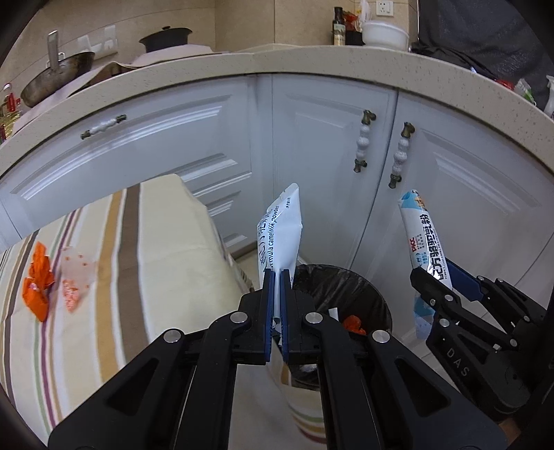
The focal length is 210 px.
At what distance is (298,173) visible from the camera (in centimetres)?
55.7

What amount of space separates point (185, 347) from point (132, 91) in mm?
500

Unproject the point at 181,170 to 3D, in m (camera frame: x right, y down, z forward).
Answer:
(-0.263, -0.147, 0.530)

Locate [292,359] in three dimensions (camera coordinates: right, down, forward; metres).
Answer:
(0.005, 0.050, 0.067)

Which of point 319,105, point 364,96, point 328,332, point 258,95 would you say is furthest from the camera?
point 258,95

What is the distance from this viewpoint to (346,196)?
0.454 meters

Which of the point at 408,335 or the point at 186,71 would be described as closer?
the point at 186,71

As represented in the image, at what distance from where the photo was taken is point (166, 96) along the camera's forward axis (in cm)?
38.4

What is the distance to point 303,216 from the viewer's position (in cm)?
62.4

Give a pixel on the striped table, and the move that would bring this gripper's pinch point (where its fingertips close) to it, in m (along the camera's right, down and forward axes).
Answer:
(166, 262), offset (-0.114, 0.005, 0.064)

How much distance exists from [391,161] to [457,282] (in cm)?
26.0

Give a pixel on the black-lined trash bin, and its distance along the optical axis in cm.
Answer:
(366, 290), 43.3 cm

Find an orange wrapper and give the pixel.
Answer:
[37,280]

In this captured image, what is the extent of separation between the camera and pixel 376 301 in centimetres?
41.0

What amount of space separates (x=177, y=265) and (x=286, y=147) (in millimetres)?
452

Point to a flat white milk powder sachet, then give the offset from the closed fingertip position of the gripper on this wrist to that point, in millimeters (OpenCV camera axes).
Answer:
[279,232], offset (2, -29, 19)

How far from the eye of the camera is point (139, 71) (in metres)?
0.294

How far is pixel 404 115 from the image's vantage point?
0.268m

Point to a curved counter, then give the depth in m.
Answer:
[277,58], 0.385 m

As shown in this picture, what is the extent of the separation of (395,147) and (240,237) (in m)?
0.647

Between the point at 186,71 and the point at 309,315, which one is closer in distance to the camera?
the point at 309,315

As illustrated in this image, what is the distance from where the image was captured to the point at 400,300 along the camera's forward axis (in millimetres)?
430
